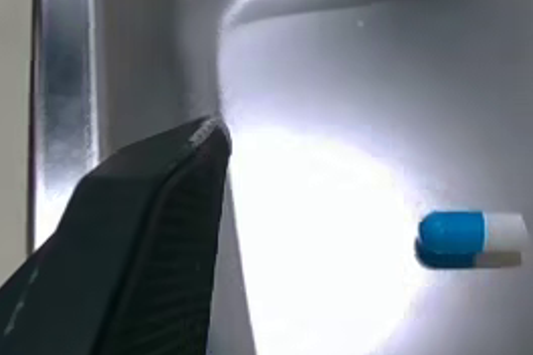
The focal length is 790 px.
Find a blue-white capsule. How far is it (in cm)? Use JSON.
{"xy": [455, 239], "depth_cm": 14.4}
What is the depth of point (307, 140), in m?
0.16
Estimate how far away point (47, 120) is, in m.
0.13
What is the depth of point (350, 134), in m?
0.16
